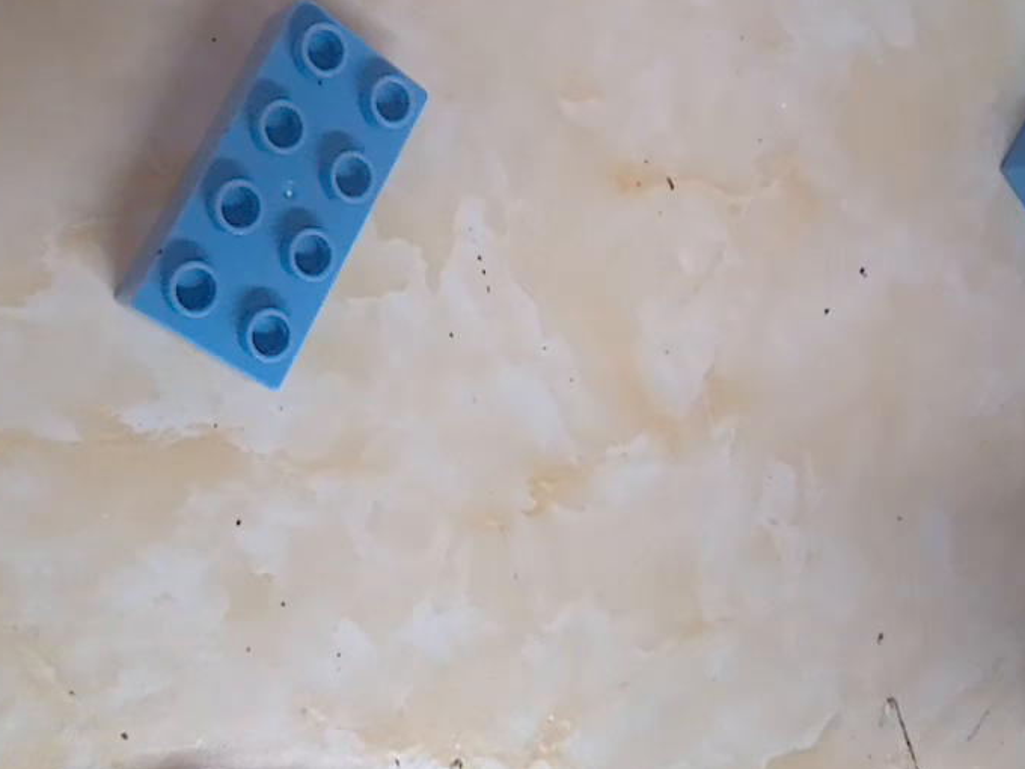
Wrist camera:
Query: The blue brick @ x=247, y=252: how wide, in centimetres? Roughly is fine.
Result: 3 centimetres
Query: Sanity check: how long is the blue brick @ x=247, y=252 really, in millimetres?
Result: 62 millimetres
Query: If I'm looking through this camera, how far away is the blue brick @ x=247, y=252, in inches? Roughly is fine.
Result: 7 inches
